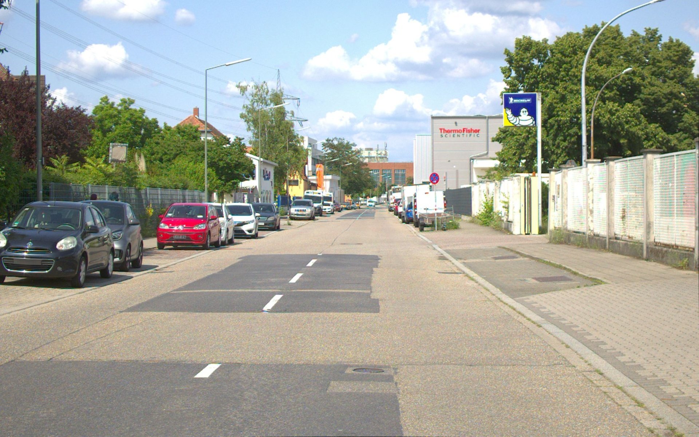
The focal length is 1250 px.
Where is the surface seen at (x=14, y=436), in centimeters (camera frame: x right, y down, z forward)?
(-213, 141, 797)

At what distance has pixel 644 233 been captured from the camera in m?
29.0

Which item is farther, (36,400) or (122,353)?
(122,353)

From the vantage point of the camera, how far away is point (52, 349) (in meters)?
12.5

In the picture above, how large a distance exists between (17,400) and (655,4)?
3284 cm

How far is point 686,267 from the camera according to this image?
23964 millimetres

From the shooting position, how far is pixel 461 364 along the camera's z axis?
1147 centimetres

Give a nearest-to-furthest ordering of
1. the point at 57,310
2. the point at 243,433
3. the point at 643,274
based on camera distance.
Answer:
the point at 243,433
the point at 57,310
the point at 643,274

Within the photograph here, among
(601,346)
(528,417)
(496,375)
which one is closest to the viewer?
(528,417)

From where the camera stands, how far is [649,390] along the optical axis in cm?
985

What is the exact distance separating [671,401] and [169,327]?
6.95m

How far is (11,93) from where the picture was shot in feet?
182

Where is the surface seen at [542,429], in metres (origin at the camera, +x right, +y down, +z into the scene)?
(1.31, 1.44, 8.37)

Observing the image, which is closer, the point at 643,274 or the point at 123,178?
the point at 643,274

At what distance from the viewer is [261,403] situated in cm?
928

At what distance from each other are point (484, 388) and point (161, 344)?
165 inches

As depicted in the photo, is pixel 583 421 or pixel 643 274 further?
pixel 643 274

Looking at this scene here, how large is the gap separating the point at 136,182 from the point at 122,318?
100ft

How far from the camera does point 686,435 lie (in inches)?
321

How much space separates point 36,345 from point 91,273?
973cm

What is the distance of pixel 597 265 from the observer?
1018 inches

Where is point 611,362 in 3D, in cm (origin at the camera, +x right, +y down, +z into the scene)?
(244, 136, 1153)

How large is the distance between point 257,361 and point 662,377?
3.72 meters
